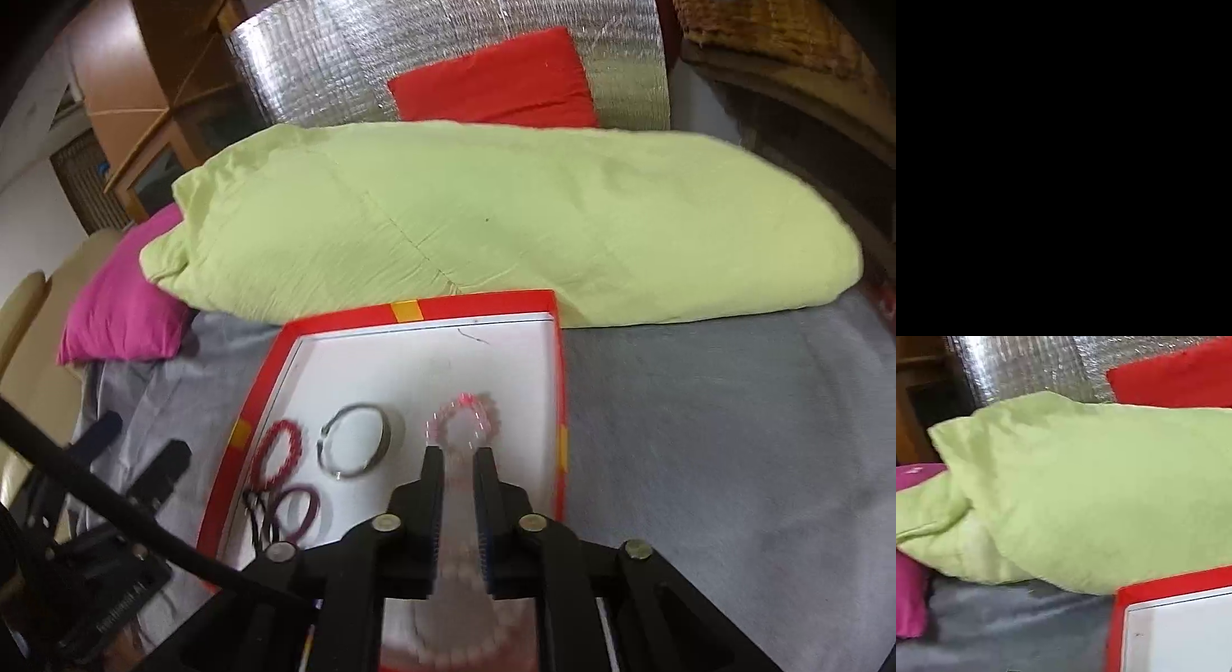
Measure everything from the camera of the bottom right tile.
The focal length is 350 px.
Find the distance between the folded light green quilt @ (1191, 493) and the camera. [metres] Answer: About 0.279 metres from the camera.
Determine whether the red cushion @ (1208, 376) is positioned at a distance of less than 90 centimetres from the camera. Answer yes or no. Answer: yes
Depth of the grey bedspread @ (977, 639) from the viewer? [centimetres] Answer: Maybe 39.9 centimetres.
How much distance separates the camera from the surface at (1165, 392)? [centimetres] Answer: The surface at (1165, 392) sits about 75.0 centimetres away.
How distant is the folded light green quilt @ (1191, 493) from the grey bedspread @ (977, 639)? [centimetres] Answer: Estimated: 30.4 centimetres.
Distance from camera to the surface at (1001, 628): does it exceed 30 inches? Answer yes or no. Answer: no
